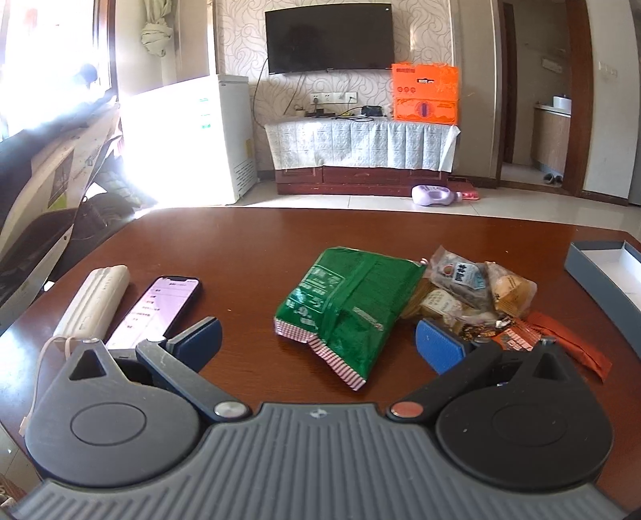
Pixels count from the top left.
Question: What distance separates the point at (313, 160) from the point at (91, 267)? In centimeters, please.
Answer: 168

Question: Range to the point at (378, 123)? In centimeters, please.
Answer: 172

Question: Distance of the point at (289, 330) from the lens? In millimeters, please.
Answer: 279

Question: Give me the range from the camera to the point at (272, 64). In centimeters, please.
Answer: 194

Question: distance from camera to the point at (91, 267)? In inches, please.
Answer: 17

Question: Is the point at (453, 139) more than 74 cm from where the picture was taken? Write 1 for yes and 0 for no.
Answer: 1

